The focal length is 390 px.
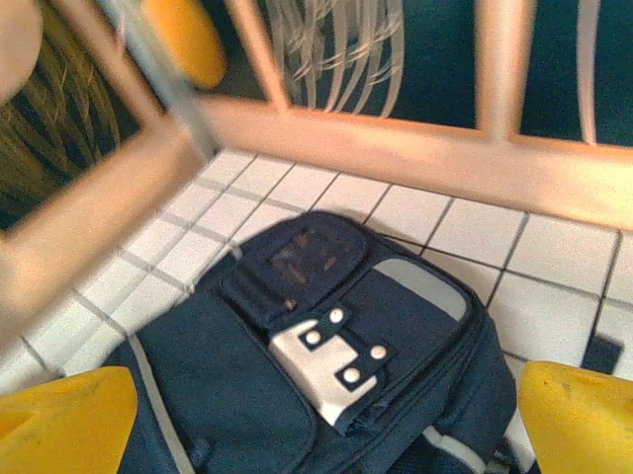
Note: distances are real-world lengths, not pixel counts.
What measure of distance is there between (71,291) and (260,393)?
503 mm

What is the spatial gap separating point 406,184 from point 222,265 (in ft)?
1.002

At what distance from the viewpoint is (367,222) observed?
578mm

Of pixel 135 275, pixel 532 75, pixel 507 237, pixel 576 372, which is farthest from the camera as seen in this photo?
pixel 135 275

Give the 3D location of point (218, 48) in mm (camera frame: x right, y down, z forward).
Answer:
(-161, -316, 638)

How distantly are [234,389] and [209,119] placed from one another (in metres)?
0.618

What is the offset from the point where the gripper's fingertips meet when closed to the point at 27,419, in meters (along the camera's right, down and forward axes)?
(-0.053, -0.003, -0.024)

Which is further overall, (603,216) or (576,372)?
(603,216)

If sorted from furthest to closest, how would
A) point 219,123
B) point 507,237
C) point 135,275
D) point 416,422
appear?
1. point 219,123
2. point 135,275
3. point 507,237
4. point 416,422

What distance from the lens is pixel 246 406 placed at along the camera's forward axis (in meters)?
0.340

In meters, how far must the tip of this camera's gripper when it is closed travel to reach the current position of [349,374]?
0.272

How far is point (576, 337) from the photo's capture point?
393 millimetres

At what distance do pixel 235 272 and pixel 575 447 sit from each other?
442mm

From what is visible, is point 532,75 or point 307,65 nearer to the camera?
point 532,75

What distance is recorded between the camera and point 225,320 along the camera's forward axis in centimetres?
42.0

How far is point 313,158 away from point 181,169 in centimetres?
32.1

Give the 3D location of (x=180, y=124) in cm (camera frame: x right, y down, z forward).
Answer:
(-28.4, -24.3, 81.3)

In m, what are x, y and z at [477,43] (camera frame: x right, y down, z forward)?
(0.166, -0.203, 0.398)

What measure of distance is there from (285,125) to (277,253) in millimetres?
279

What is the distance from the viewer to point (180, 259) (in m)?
0.647

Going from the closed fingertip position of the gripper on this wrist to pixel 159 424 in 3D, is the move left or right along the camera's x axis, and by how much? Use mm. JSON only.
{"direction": "left", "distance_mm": 139}

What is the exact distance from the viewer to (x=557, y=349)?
39.1 cm

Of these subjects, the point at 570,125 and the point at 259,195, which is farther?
the point at 259,195

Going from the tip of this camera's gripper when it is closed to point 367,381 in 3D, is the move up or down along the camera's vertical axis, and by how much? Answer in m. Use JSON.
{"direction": "down", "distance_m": 0.089}

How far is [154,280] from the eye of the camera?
2.068 ft

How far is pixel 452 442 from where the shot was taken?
0.316 metres

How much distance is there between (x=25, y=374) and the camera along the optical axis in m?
0.577
